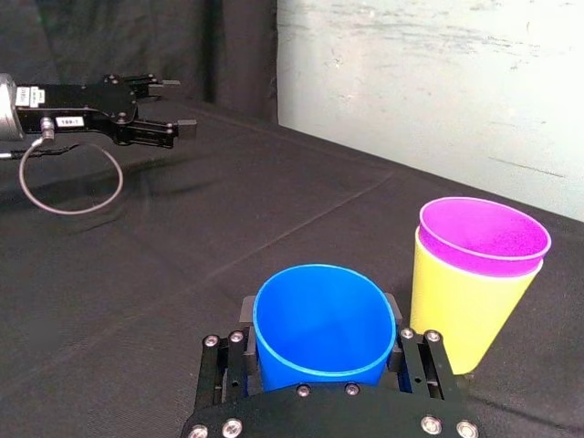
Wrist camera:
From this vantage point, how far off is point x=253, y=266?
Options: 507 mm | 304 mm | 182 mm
304 mm
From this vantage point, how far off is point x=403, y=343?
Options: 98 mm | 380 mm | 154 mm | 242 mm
154 mm
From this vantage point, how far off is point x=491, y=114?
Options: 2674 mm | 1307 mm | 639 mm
639 mm
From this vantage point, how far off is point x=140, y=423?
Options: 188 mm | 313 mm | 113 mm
188 mm
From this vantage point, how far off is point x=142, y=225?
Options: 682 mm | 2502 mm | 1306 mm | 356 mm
356 mm
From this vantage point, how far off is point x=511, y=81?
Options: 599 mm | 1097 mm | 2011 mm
599 mm
